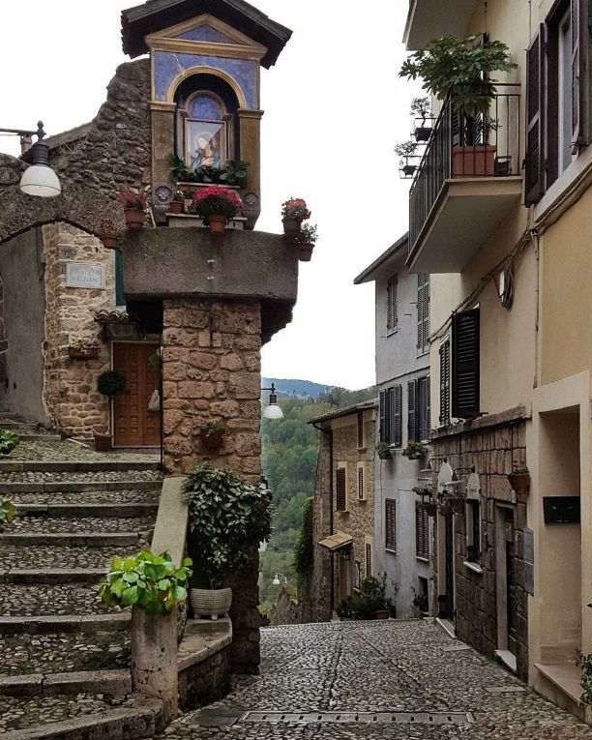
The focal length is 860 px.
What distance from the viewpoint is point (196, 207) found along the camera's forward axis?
8.38 metres

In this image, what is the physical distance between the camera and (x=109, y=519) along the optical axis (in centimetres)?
875

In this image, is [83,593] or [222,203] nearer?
[83,593]

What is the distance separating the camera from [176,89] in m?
10.4

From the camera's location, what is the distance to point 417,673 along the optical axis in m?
8.47

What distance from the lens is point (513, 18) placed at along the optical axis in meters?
9.07

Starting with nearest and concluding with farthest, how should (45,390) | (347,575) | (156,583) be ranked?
(156,583) < (45,390) < (347,575)

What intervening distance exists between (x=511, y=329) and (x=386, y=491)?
13507mm

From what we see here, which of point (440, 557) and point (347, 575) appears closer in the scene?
point (440, 557)

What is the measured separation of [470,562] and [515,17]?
6391 millimetres

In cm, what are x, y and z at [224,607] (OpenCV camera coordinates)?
(-62, 208, 746)

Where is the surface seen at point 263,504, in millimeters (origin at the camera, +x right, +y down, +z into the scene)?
(-294, 1219, 7778)

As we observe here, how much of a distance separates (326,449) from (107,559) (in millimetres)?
19149

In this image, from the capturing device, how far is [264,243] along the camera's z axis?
8.48 meters

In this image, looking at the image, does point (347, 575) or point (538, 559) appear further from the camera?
point (347, 575)

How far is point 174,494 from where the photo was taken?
7.69 meters

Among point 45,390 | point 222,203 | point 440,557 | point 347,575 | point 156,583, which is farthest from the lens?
point 347,575

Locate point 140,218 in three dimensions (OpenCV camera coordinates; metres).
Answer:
(-1.49, -1.46, 8.28)

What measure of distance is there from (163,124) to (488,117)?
3.87 meters

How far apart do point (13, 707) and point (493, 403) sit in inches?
248

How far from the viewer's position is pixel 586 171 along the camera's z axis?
6.28 m

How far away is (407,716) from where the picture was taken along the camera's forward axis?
20.0ft

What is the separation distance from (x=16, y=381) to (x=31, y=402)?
1.03m
